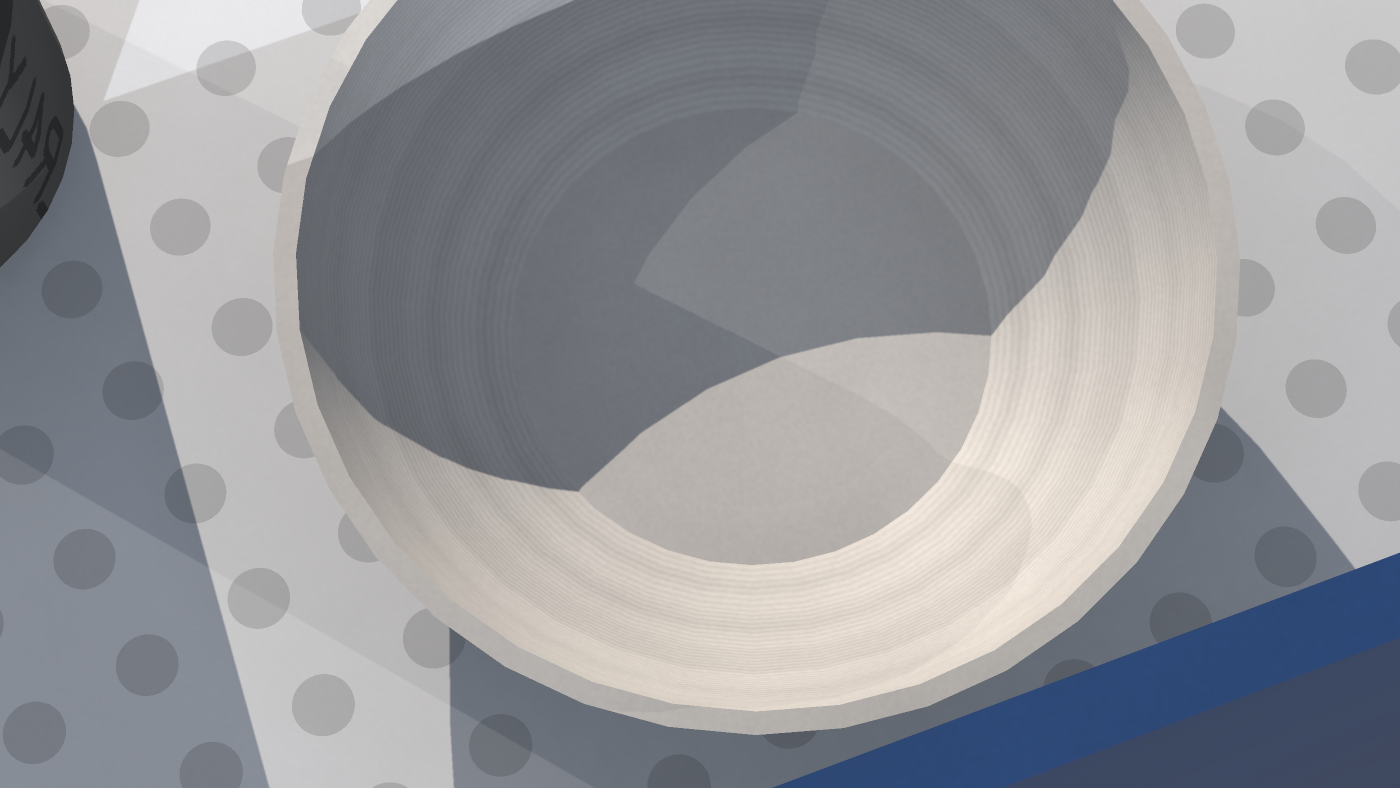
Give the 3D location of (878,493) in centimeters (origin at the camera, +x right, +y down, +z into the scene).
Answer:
(2.5, 1.4, 45.4)

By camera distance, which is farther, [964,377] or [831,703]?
[964,377]

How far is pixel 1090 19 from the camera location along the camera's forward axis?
0.44 m

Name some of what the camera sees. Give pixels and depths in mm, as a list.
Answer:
- bowl (757,333): 460 mm

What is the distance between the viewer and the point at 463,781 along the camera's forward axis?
446 mm

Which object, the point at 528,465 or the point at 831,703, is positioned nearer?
the point at 831,703

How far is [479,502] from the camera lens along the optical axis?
443 mm

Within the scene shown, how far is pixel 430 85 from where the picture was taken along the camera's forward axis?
0.45m

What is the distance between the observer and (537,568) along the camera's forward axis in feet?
1.44

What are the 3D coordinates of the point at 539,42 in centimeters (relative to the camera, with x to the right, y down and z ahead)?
(-2.3, -4.9, 45.9)

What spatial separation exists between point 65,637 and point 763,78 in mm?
126

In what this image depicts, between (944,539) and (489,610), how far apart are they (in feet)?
0.22

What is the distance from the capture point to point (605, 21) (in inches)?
18.18

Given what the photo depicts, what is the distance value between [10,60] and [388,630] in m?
0.09

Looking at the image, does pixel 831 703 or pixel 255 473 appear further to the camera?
pixel 255 473

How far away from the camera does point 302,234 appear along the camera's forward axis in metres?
0.43

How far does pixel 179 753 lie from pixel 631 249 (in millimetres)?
94

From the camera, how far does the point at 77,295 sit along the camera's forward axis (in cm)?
46.6
